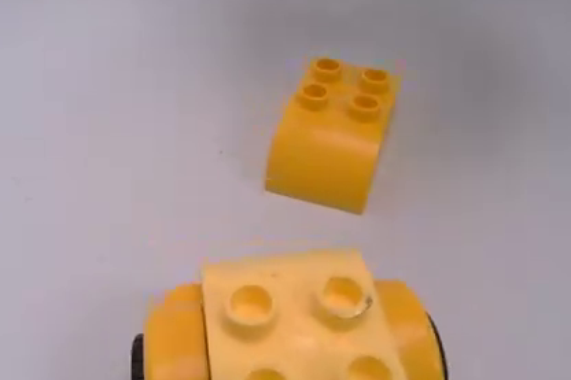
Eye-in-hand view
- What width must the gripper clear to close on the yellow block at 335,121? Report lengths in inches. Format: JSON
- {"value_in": 1.2}
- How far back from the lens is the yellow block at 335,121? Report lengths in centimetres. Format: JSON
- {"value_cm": 16.3}
